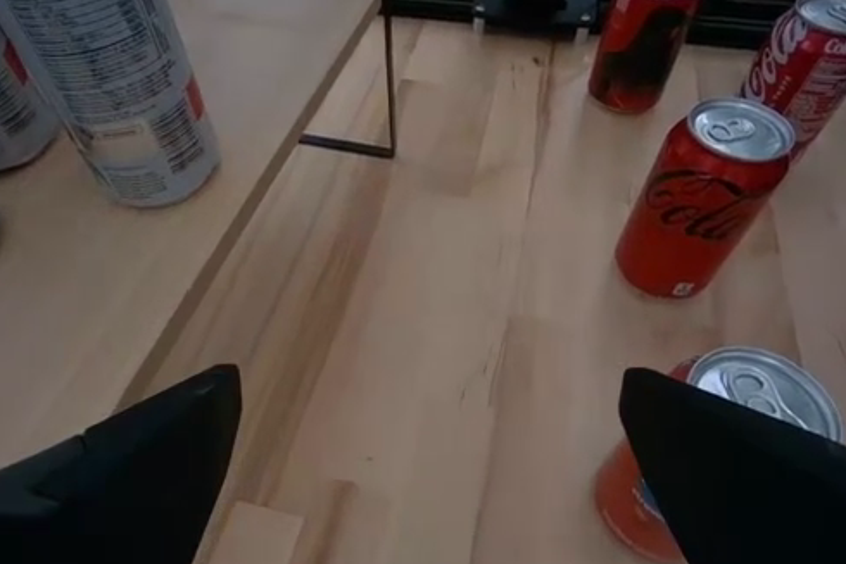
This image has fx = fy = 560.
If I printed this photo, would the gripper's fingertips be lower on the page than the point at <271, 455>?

No.

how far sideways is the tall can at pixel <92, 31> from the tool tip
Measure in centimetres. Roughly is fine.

That's 11 centimetres to the left.

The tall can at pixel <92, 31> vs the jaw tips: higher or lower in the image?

The tall can at pixel <92, 31> is higher in the image.

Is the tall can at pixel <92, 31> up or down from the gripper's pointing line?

To aim directly at the tall can at pixel <92, 31>, the end effector must shift, in its own frame, up.

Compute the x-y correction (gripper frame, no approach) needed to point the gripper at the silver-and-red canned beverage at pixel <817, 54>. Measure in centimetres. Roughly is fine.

Move 28 centimetres to the right and 8 centimetres up.

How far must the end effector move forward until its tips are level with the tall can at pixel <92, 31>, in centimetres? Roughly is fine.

11 centimetres along the approach axis.

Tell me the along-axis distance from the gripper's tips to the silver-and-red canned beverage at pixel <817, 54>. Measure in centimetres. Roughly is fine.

About 31 centimetres along the axis.

